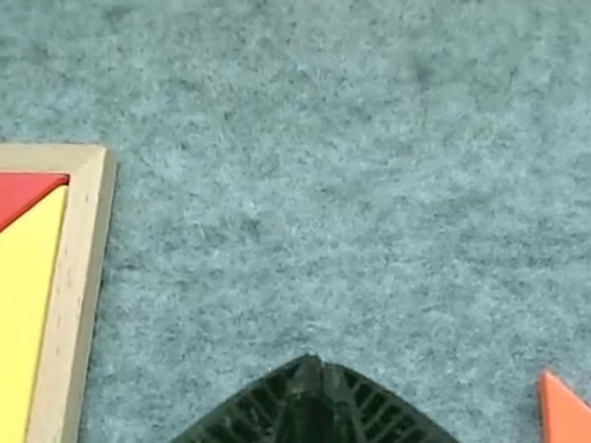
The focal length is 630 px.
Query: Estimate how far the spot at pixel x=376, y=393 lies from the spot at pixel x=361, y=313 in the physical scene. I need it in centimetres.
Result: They're about 6.6 cm apart.
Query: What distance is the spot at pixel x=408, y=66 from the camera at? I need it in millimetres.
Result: About 196 mm from the camera.
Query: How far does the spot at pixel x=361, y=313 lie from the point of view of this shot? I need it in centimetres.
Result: Roughly 17.4 cm.
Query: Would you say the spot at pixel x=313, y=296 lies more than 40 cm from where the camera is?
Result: nope
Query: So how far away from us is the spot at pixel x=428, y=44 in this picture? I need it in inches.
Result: 7.8 in or so.
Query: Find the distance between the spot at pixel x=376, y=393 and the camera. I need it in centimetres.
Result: Estimated at 10.8 cm.
